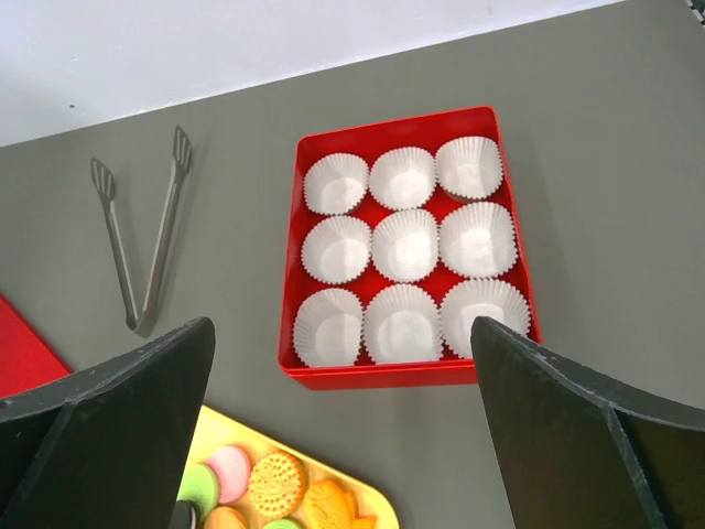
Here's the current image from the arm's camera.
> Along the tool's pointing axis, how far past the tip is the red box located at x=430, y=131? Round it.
31 cm
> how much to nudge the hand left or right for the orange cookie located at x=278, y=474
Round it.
left 6 cm
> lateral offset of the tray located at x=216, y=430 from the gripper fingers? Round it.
left 12 cm
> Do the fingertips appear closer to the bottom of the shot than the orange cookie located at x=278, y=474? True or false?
false
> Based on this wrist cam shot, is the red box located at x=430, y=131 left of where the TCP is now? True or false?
false
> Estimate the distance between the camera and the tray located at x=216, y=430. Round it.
39 cm
